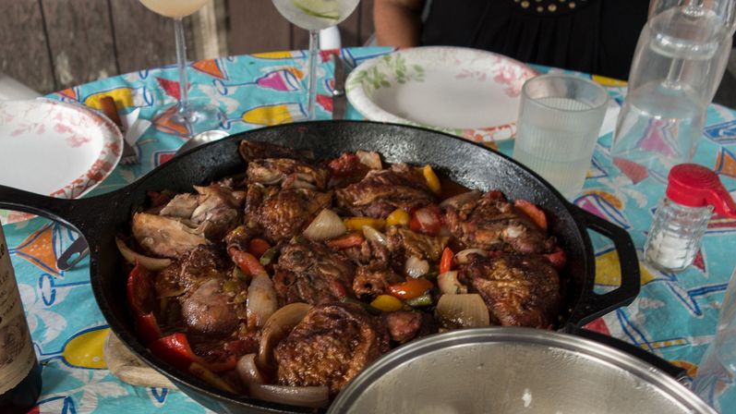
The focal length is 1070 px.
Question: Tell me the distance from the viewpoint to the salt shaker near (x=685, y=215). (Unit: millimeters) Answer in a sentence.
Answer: The camera sees the salt shaker near (x=685, y=215) at a depth of 844 millimeters.

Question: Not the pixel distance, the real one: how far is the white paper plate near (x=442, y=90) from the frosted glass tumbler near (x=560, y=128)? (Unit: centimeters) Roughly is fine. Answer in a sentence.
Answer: The distance separating the white paper plate near (x=442, y=90) and the frosted glass tumbler near (x=560, y=128) is roughly 20 centimeters.

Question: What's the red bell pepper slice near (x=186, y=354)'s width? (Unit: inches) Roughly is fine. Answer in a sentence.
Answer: The width across the red bell pepper slice near (x=186, y=354) works out to 1 inch.

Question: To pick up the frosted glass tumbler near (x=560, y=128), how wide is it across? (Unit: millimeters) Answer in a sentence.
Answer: To grasp the frosted glass tumbler near (x=560, y=128), the gripper must open about 71 millimeters.

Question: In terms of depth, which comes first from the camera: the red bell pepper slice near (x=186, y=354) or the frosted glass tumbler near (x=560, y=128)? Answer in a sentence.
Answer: Between the red bell pepper slice near (x=186, y=354) and the frosted glass tumbler near (x=560, y=128), the lens is nearest to the red bell pepper slice.

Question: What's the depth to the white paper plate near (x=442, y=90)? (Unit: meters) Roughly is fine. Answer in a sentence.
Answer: From where the picture was taken, the white paper plate near (x=442, y=90) is about 1.08 meters away.

